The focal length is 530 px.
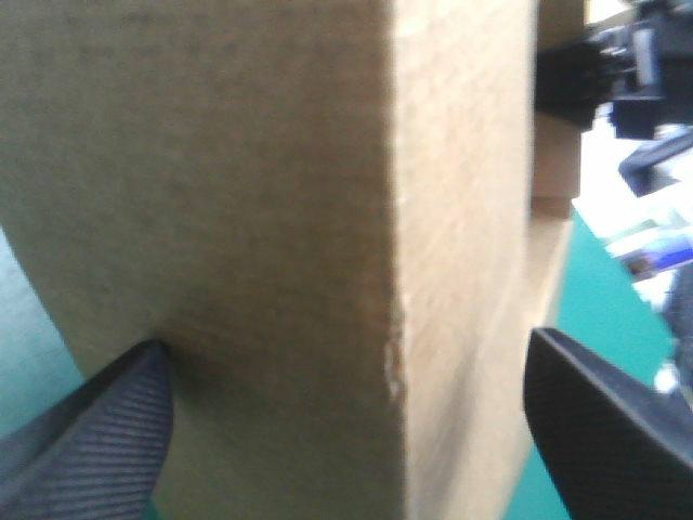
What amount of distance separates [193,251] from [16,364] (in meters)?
0.30

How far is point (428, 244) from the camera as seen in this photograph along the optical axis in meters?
0.09

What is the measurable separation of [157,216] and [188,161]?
0.02 metres

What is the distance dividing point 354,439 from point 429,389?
1.6cm

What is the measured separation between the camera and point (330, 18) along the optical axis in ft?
0.22

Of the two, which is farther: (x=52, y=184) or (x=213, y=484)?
(x=213, y=484)

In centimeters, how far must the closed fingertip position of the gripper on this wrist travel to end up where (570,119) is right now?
24.9

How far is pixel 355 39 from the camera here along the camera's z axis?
0.07 meters

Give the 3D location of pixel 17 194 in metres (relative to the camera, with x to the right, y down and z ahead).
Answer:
(-0.078, -0.009, 0.131)

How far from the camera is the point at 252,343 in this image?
10.3 centimetres

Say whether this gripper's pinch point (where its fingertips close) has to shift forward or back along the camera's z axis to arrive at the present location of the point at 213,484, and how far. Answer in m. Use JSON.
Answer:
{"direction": "forward", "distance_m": 0.026}

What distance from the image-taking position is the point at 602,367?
96 mm

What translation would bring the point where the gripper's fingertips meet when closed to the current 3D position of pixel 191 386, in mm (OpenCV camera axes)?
(-36, 4, 4)

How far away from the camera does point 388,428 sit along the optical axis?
92 mm

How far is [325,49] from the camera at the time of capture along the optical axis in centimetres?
6.8

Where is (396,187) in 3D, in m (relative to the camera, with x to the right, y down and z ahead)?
(0.007, -0.006, 0.072)

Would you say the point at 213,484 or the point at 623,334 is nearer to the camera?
the point at 213,484

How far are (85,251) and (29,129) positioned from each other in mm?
29

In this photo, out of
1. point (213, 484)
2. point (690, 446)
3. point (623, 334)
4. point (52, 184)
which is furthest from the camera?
point (623, 334)

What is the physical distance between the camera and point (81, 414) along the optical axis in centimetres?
8.6

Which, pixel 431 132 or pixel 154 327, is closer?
pixel 431 132

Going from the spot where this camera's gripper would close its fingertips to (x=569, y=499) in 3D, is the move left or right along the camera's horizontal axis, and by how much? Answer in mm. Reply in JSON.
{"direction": "right", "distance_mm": 41}

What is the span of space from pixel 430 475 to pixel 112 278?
0.265 feet

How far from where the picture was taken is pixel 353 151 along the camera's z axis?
0.235ft

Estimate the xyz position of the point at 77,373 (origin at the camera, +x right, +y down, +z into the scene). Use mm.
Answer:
(-170, 90, 347)

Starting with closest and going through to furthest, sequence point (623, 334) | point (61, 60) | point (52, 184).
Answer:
point (61, 60) < point (52, 184) < point (623, 334)

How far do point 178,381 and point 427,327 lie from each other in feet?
0.22
